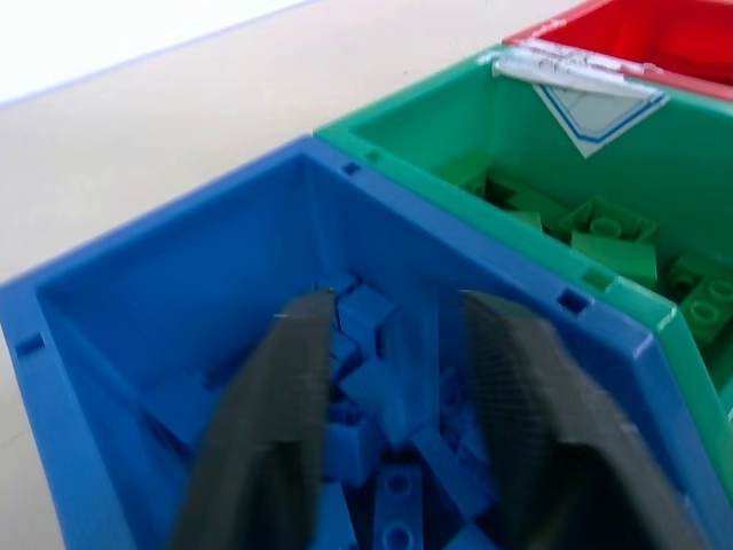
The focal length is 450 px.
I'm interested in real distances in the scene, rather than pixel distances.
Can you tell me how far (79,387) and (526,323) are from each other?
0.372ft

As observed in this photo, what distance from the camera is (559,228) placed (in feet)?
0.744

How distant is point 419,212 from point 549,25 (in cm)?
19.6

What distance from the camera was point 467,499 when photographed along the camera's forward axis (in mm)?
133

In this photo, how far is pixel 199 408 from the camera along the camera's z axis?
0.159m

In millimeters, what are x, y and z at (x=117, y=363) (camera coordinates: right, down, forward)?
(-91, 32, 163)

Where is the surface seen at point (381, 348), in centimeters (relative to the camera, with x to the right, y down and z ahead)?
(0.6, 2.8, 17.7)

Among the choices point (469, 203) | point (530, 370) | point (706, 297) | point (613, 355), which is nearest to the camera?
point (530, 370)

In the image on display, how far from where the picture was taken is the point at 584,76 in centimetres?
21.0

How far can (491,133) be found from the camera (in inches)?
10.21

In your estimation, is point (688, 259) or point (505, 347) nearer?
point (505, 347)

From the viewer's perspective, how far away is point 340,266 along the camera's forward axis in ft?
0.649

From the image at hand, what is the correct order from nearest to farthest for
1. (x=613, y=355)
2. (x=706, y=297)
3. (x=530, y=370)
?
(x=530, y=370), (x=613, y=355), (x=706, y=297)

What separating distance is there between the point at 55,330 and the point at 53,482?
51 millimetres

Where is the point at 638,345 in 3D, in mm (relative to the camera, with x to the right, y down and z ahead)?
(59, 15, 97)

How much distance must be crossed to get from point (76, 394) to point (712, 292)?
0.236 m

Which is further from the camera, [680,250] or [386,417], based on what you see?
[680,250]

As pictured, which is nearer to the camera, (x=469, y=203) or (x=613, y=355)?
(x=613, y=355)

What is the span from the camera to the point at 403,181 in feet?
0.507

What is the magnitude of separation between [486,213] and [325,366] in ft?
0.273

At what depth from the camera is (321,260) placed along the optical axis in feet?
0.672

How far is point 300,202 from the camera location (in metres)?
0.186

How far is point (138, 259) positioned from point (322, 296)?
0.079 metres
